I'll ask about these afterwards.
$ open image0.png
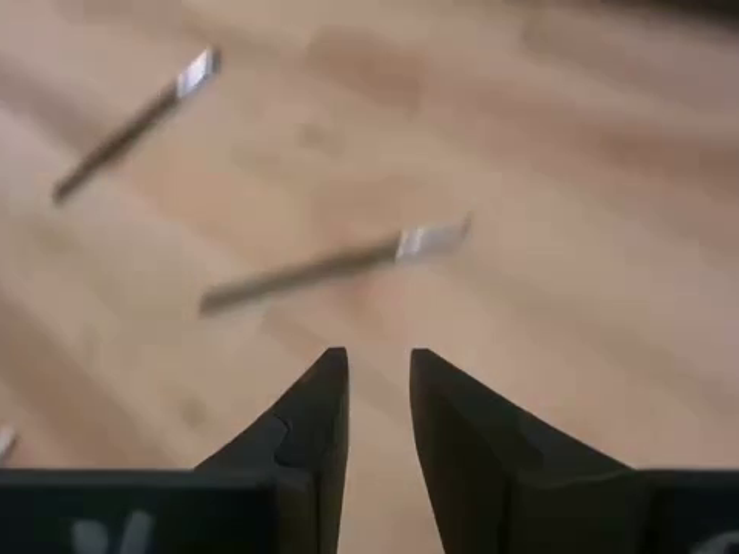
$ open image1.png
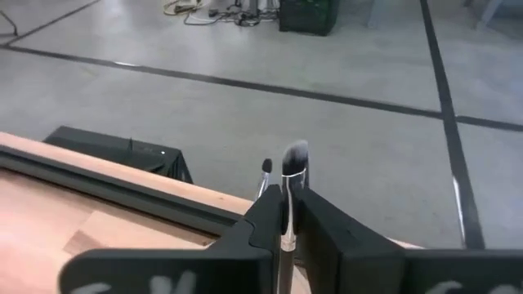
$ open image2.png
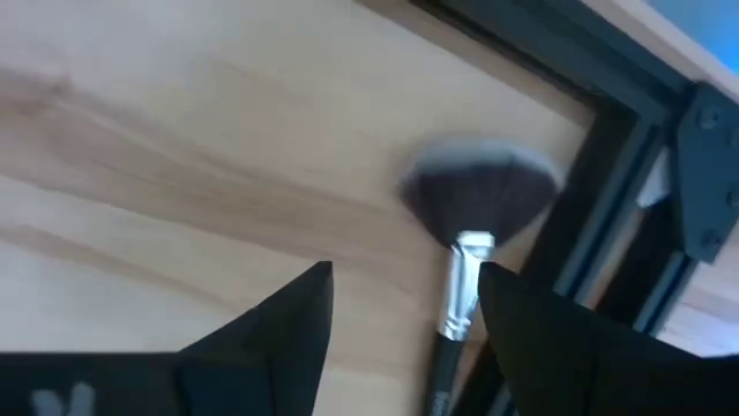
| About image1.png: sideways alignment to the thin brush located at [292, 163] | Right 0.3cm |
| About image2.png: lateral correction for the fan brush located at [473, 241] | Right |
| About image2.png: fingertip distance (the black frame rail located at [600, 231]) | 9.5cm |
